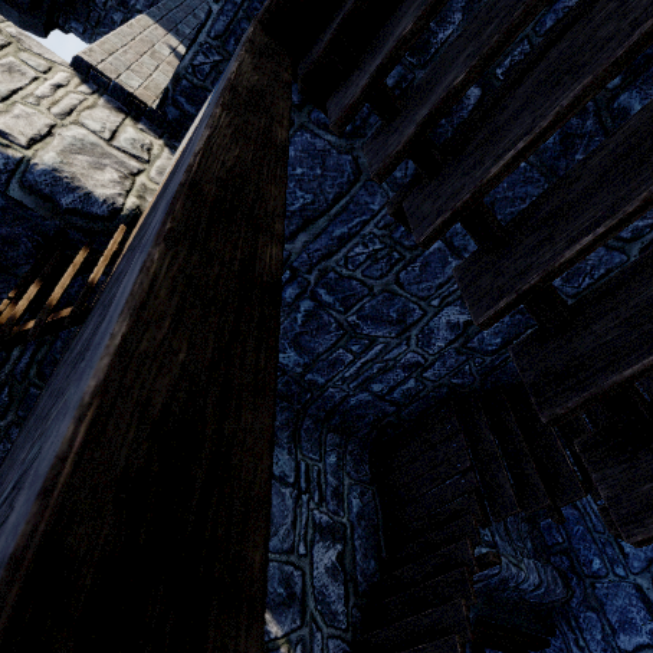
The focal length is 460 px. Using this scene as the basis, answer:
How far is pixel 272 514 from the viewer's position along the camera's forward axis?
5498 millimetres

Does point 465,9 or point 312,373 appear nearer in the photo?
point 465,9

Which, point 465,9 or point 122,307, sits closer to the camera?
point 122,307

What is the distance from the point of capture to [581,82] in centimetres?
143

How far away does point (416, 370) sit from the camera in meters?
6.56

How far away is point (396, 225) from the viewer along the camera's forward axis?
5028 millimetres

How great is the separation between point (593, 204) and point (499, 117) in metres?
0.51

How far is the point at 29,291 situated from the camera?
407 centimetres

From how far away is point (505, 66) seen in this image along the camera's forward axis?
4.06m

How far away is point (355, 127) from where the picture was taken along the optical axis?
14.2 ft

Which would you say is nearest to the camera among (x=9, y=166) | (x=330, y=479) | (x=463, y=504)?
(x=9, y=166)

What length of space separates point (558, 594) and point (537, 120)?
31.1ft

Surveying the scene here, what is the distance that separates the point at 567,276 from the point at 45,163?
5753mm

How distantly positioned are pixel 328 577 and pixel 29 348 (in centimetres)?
424

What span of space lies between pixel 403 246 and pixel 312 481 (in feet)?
11.1

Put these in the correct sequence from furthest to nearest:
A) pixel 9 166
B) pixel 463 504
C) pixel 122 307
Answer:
1. pixel 463 504
2. pixel 9 166
3. pixel 122 307

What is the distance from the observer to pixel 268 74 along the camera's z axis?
184cm

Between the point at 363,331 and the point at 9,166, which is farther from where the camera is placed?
the point at 363,331

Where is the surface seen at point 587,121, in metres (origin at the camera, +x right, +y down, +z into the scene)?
(2.47, -1.93, 4.40)

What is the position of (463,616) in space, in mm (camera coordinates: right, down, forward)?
(1285, 2713, 4249)

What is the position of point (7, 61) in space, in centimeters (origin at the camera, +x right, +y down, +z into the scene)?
(-336, -279, 490)

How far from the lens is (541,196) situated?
1649 mm

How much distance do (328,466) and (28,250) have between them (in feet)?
15.3
